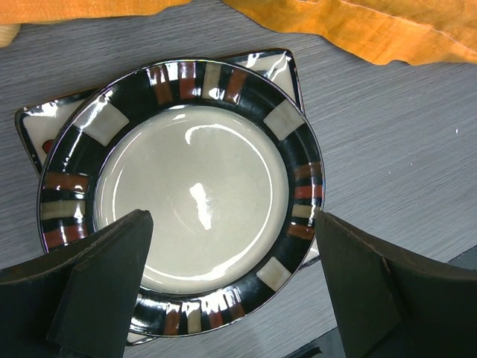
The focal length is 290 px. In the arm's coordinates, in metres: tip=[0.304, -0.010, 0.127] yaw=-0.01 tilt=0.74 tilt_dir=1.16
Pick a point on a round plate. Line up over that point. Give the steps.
Round plate: pixel (186, 194)
Spot straight below the gripper: (193, 180)
Error right in the image ≈ -0.006 m
Error up in the image ≈ -0.011 m
Image right, in the arm's axes = (cos(yaw), sin(yaw)) = (cos(-0.01), sin(-0.01)) = (1.000, -0.010)
Image up, in the arm's axes = (-sin(yaw), cos(yaw)) = (0.010, 1.000)
Move = error right × image right + error up × image up = -0.006 × (1.000, -0.010) + (-0.011) × (0.010, 1.000) = (-0.006, -0.011) m
Goal = tip + move = (0.304, -0.010) + (-0.006, -0.011) = (0.298, -0.021) m
Distance to move = √((-0.006)² + (-0.011)²) = 0.013 m
Lined up before the move (within 0.02 m)? 0.013 < 0.02, so yes
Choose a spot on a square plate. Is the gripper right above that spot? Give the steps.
Square plate: pixel (279, 63)
Spot straight below the gripper: (193, 180)
Error right in the image ≈ 0.073 m
Error up in the image ≈ 0.094 m
Image right, in the arm's axes = (cos(yaw), sin(yaw)) = (cos(-0.01), sin(-0.01)) = (1.000, -0.010)
Image up, in the arm's axes = (-sin(yaw), cos(yaw)) = (0.010, 1.000)
Move = error right × image right + error up × image up = 0.073 × (1.000, -0.010) + 0.094 × (0.010, 1.000) = (0.074, 0.093) m
Goal = tip + move = (0.304, -0.010) + (0.074, 0.093) = (0.378, 0.083) m
Distance to move = √(0.074² + 0.093²) = 0.119 m
Lined up (within 0.02 m)? 0.119 ≥ 0.02, so no
